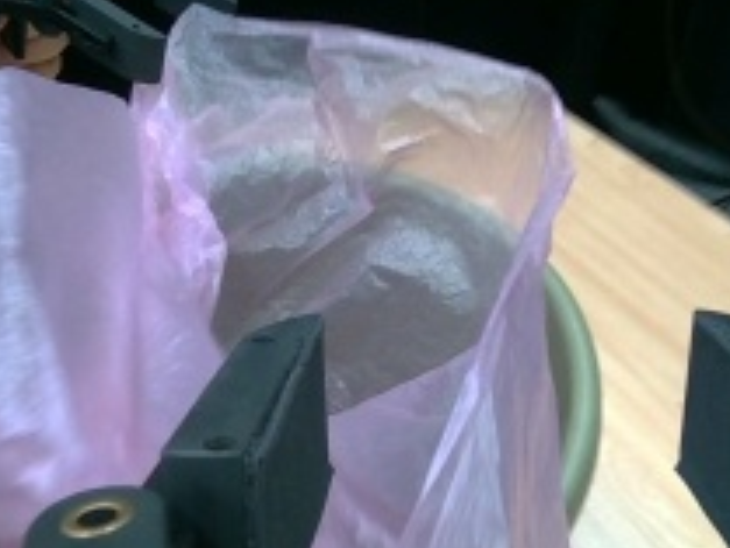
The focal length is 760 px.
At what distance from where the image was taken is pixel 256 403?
0.079 m

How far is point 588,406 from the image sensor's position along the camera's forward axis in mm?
205

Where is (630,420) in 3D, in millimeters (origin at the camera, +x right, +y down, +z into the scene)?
(162, 89, 445)

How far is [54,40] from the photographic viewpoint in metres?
0.399

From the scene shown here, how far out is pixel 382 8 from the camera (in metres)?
1.587

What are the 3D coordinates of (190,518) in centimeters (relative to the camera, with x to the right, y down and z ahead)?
(-1.6, 2.3, 7.1)

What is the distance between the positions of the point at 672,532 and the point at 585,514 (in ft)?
0.154

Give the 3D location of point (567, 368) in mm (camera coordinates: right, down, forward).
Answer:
(60, 28, 220)

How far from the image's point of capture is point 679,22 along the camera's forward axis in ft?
5.231

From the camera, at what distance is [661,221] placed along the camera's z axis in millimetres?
601

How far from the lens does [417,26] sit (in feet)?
5.411

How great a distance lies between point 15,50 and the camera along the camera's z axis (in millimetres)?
388

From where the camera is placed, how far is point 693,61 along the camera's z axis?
1633mm
